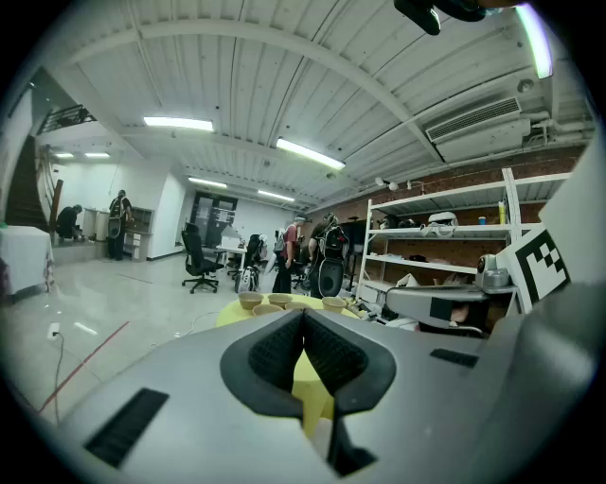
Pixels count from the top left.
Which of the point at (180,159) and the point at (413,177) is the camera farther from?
It would be the point at (180,159).
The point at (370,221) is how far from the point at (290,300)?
About 2.31 m.
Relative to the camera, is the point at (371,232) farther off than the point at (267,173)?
no
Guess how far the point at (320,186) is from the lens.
I'd estimate 4.48 m.
